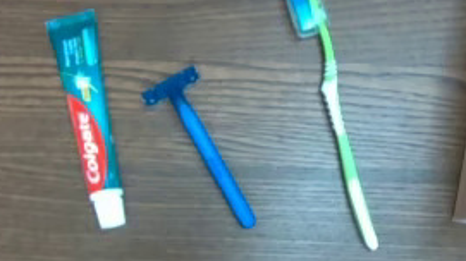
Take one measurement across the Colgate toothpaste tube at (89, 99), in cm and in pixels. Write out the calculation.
Actual size ≈ 14.6 cm
Edge pixels: (69, 17), (120, 225)
Apparent size = √((120 − 69)² + (225 − 17)²) = 214 px
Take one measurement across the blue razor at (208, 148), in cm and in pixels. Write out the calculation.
Actual size ≈ 11.1 cm
Edge pixels: (167, 80), (254, 224)
Apparent size = √((254 − 167)² + (224 − 80)²) = 168 px
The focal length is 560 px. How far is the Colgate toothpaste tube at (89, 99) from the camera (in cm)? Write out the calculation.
Distance = focal length × actual size ÷ apparent size = 560 × 14.6 ÷ 214 = 38.2 cm
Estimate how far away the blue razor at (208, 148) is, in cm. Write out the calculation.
Distance = focal length × actual size ÷ apparent size = 560 × 11.1 ÷ 168 = 37.0 cm
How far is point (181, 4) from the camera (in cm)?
38.5
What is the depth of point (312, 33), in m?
0.385
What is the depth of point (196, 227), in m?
0.375
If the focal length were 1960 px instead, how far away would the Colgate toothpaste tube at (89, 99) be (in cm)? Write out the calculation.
Distance = focal length × actual size ÷ apparent size = 1960 × 14.6 ÷ 214 = 133.7 cm
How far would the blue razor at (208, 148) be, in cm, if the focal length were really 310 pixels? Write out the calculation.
Distance = focal length × actual size ÷ apparent size = 310 × 11.1 ÷ 168 = 20.5 cm
